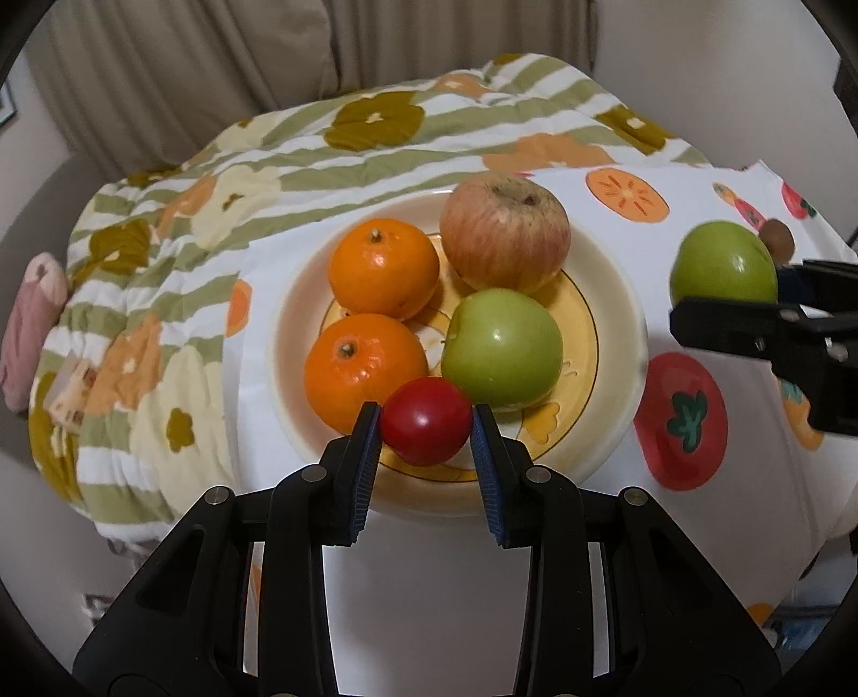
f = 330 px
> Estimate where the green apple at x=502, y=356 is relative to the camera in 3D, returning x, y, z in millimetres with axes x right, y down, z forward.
[29, 11, 126]
